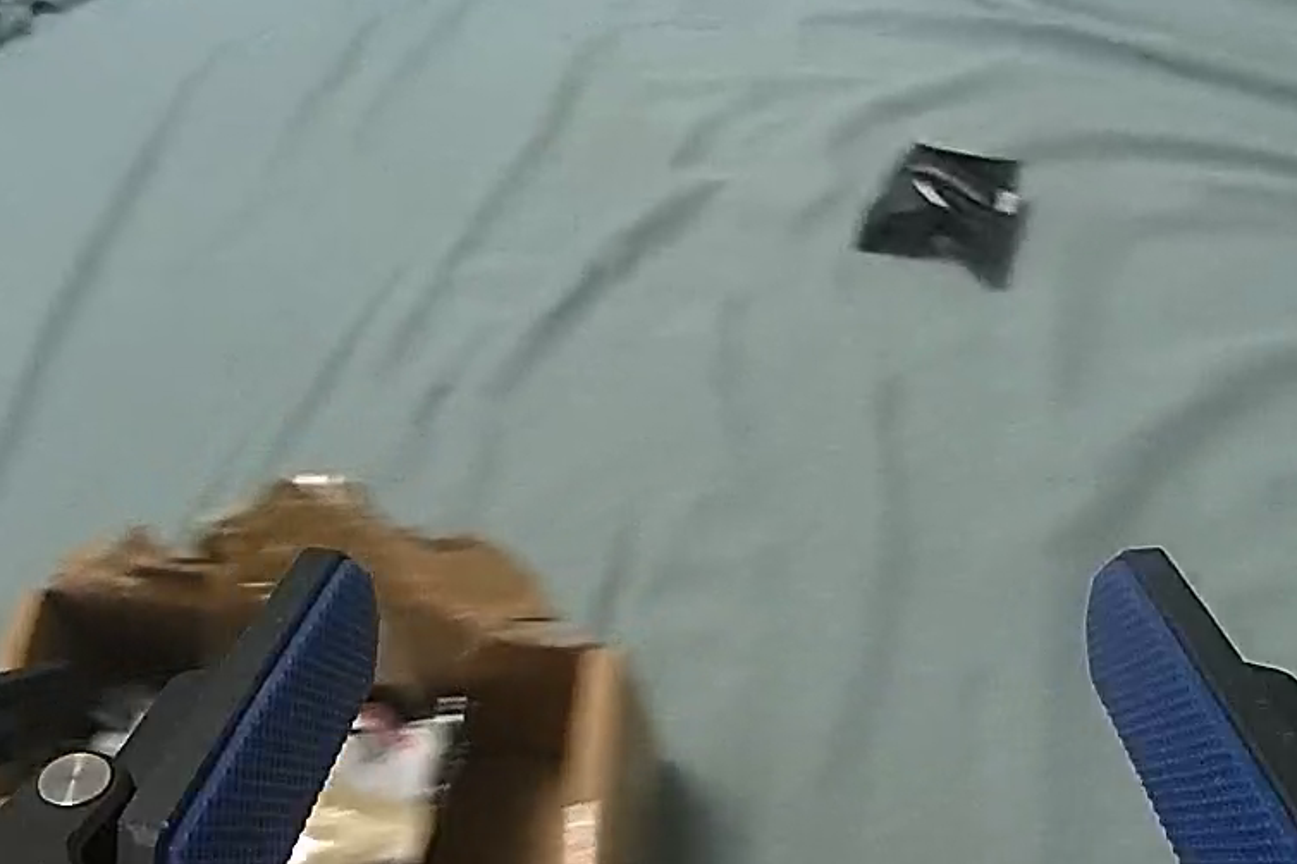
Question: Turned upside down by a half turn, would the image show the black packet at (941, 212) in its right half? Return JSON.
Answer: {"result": "no"}

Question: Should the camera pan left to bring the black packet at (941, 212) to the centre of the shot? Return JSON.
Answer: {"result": "no"}

